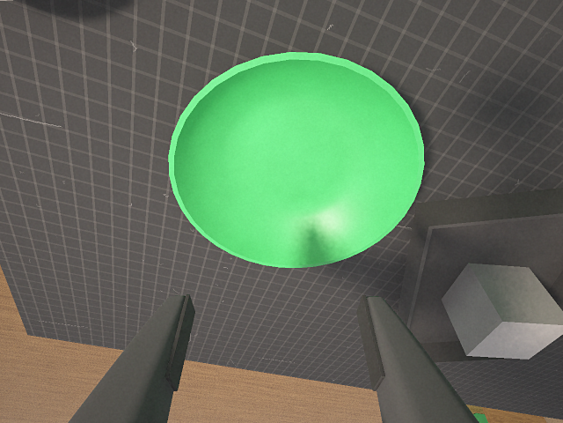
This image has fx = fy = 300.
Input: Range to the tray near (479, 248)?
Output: It's roughly 25.8 cm from the lens.
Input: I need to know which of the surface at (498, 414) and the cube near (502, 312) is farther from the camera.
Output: It would be the surface at (498, 414).
